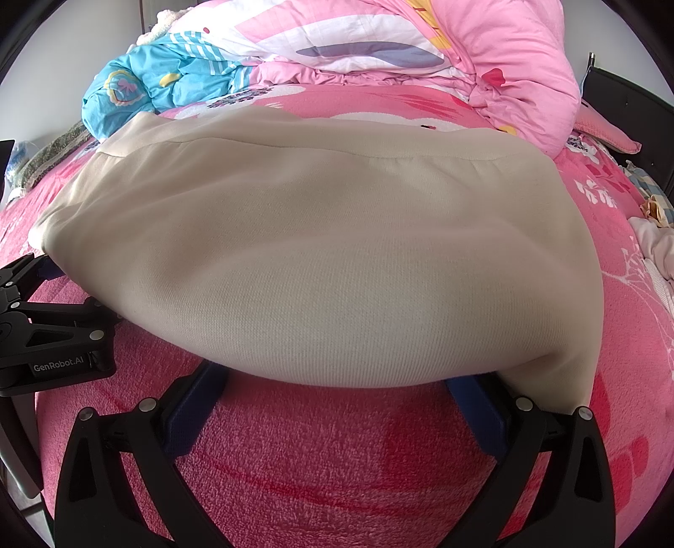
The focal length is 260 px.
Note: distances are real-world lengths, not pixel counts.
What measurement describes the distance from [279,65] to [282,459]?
78.5 cm

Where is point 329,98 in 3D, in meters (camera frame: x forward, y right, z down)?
(0.375, -0.013, -0.318)

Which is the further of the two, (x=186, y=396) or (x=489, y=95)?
(x=489, y=95)

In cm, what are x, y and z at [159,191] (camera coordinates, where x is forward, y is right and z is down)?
(11.8, -10.3, -5.1)

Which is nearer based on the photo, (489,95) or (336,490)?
(336,490)

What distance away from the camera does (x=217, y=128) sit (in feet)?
0.509

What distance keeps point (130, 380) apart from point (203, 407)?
0.061 metres

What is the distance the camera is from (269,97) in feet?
1.351

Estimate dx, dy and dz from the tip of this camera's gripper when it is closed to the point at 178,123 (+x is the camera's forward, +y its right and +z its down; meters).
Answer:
(0.074, -0.172, -0.206)

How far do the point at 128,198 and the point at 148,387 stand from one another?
0.110 meters

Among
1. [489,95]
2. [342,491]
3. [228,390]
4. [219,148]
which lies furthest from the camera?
[489,95]

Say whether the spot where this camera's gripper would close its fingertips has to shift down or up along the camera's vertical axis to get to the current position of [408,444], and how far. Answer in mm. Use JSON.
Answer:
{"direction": "down", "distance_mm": 32}

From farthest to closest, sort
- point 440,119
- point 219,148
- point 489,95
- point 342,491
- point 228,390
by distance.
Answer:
point 489,95 > point 440,119 > point 219,148 > point 228,390 > point 342,491

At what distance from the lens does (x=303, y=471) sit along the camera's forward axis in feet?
0.269

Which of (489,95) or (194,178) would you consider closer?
(194,178)

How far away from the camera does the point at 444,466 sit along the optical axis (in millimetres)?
81

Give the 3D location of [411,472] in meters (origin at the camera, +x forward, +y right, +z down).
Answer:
(0.081, 0.030, 0.078)

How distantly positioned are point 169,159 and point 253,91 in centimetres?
53.8

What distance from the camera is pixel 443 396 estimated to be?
0.336ft

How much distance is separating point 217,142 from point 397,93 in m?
0.475

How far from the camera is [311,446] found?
89 millimetres

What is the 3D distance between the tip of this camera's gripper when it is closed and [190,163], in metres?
0.144

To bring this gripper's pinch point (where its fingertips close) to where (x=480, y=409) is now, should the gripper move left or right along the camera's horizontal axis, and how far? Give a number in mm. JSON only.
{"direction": "right", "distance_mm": 52}

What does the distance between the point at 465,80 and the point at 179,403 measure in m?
0.820

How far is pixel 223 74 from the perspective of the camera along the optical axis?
52.6 centimetres

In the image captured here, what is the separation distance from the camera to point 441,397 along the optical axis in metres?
0.102

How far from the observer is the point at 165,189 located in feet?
0.392
